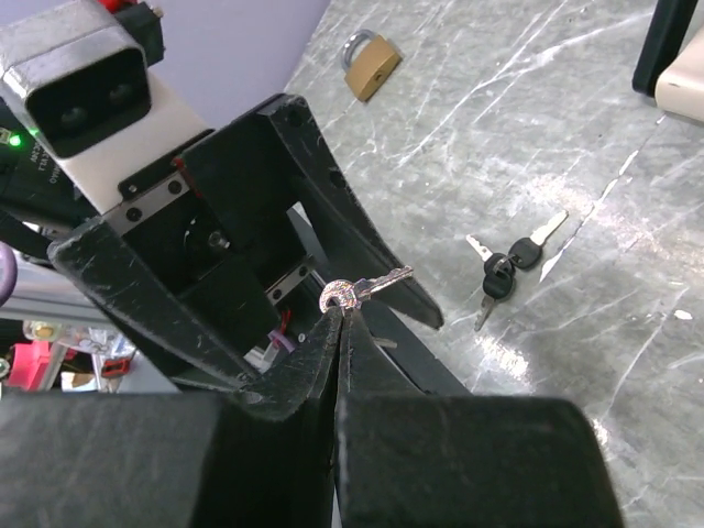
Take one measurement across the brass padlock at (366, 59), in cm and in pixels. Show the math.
Real size ≈ 6.6 cm
Opposite edges: (346, 83), (384, 39)
Size in pixels = sqrt((384 - 346)^2 + (83 - 39)^2) = 58 px
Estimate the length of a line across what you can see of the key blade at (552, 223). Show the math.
Real size ≈ 3.3 cm
Opposite edges: (534, 242), (566, 210)
Size in pixels = sqrt((566 - 534)^2 + (242 - 210)^2) = 45 px
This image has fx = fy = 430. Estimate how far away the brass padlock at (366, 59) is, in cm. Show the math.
Distance = focal length * real size / size in pixels = 430 * 6.6 / 58 = 48.9 cm
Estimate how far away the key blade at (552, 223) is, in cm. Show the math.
Distance = focal length * real size / size in pixels = 430 * 3.3 / 45 = 31.5 cm
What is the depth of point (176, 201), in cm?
18.5
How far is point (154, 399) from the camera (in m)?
0.034
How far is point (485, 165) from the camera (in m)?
0.379
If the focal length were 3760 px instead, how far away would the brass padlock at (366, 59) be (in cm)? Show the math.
Distance = focal length * real size / size in pixels = 3760 * 6.6 / 58 = 427.9 cm
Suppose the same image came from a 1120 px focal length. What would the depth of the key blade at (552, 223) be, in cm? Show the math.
Distance = focal length * real size / size in pixels = 1120 * 3.3 / 45 = 82.1 cm
